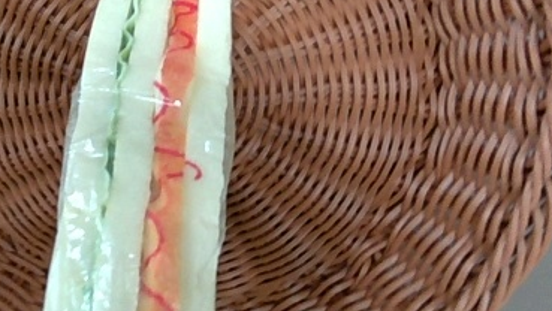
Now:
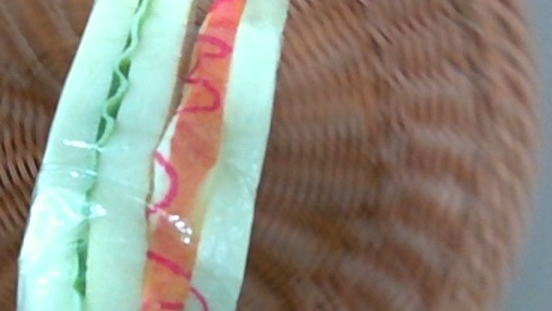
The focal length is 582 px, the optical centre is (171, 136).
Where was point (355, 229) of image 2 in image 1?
[405, 180]
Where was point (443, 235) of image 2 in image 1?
[496, 181]
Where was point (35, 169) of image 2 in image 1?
hidden
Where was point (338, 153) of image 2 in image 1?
[390, 107]
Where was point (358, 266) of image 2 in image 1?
[409, 216]
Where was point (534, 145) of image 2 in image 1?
out of view
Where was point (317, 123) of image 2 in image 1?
[371, 78]
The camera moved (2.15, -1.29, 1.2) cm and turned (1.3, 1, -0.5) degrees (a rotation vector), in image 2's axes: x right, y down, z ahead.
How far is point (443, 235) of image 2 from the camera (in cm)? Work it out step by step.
Same point in image 1: (496, 181)
Lens distortion: small
With the camera's turn undone = (496, 181) rotated by (-1.3, -1, 0.5) degrees = (483, 197)
Parallax in x = 483 - 443 = 40 px
Pixels from centre = 483 - 171 = 312 px
Depth = (focal length * move right - pixels from centre * move ahead) / parallax = (582 * 2.15 - 312 * 1.2) / 40 = (1251.3 - 374.4) / 40 = 876.9 / 40 = 21.9 cm
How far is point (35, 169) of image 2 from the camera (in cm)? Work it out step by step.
Same point in image 1: hidden, so can't triangulate
Depth by eye: about 25.6 cm
